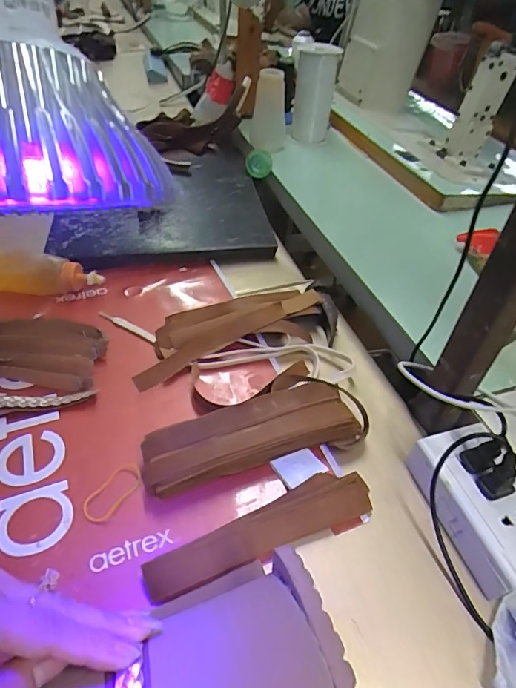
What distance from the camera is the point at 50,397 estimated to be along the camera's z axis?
1.411ft

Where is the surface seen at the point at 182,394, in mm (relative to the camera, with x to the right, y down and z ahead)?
(-76, 51, 448)

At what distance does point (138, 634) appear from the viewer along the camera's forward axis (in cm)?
21.6

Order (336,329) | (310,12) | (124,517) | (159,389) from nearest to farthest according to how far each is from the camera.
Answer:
(124,517) < (159,389) < (336,329) < (310,12)

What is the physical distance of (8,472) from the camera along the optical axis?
0.376 metres

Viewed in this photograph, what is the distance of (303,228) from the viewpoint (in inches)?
34.56

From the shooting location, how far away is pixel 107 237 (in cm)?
60.5

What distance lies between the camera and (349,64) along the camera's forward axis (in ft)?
3.197

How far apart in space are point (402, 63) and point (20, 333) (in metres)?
0.921

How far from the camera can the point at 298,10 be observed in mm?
1500

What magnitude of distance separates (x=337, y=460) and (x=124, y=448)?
19.2cm

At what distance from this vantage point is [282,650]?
20.8cm

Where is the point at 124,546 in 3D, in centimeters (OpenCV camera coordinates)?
(-10.1, 15.3, 34.0)

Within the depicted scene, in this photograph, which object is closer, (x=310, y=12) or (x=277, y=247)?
(x=277, y=247)

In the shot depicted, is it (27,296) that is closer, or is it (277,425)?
(277,425)

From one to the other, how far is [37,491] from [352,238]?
0.839 m

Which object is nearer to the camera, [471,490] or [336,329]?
[471,490]

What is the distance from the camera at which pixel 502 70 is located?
70.3 cm

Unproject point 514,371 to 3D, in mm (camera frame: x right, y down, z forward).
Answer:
(265, 28, 464)

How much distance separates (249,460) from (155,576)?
4.42 inches

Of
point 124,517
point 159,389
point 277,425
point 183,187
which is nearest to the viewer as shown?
point 124,517

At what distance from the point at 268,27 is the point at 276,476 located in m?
1.646

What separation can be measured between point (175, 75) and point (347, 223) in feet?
2.167
